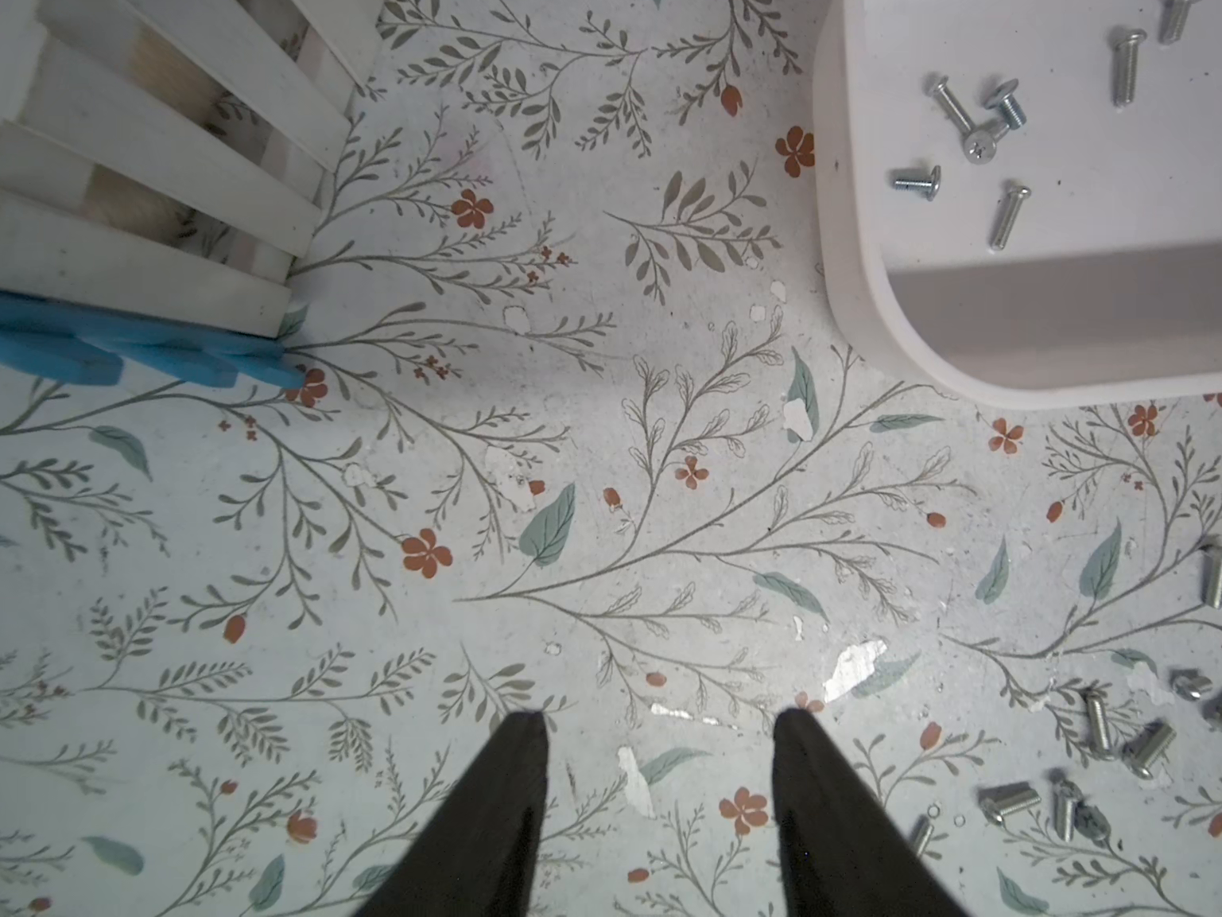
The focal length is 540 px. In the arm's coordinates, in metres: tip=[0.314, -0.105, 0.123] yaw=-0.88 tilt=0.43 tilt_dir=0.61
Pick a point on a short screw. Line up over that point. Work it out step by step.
Short screw: at (1126, 53)
Where the gripper would land: (664, 558)
Error right in the image: about 0.175 m
Error up in the image: about 0.181 m
Image right, in the arm's axes = (cos(yaw), sin(yaw)) = (cos(-0.88), sin(-0.88)) = (0.637, -0.771)
Image up, in the arm's axes = (-sin(yaw), cos(yaw)) = (0.771, 0.637)
Move = error right * image right + error up * image up = 0.175 * (0.637, -0.771) + 0.181 * (0.771, 0.637) = (0.251, -0.020) m
New position = tip + move = (0.314, -0.105) + (0.251, -0.020) = (0.565, -0.125) m
Distance to move = sqrt(0.251^2 + (-0.020)^2) = 0.252 m
Lined up before the move (within 0.02 m)? 0.252 >= 0.02, so no
